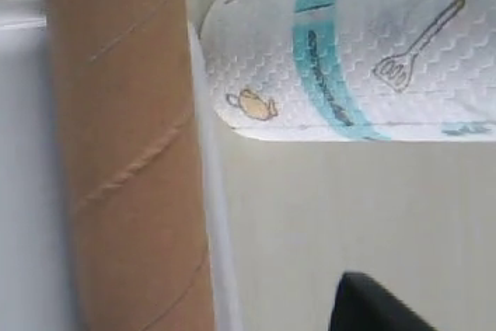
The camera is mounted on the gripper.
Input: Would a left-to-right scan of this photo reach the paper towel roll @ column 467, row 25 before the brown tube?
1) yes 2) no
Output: 2
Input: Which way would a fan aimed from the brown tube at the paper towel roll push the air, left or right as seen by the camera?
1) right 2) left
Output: 1
